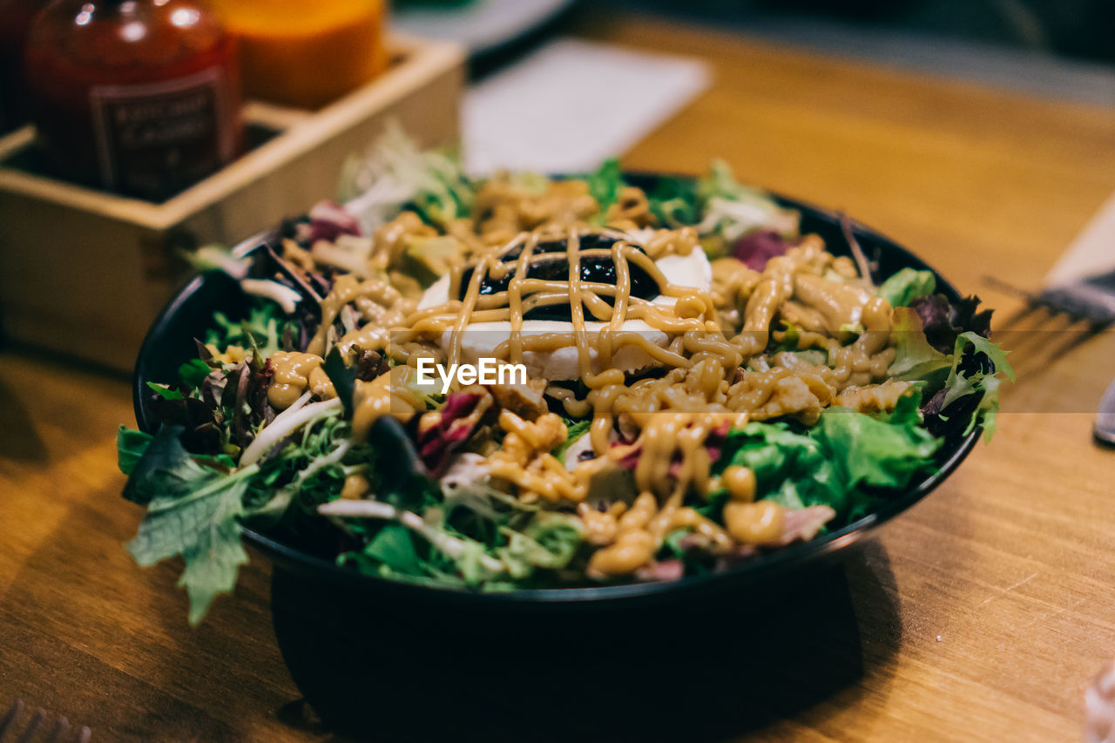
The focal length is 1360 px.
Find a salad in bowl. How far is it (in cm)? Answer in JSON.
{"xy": [553, 385], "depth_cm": 40.8}
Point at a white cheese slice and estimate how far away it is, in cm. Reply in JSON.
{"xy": [568, 354], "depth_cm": 40.1}
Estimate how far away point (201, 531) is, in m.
0.35
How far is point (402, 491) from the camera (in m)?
0.36
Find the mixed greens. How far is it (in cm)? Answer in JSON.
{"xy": [432, 467], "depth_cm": 36.5}
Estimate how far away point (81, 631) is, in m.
0.38
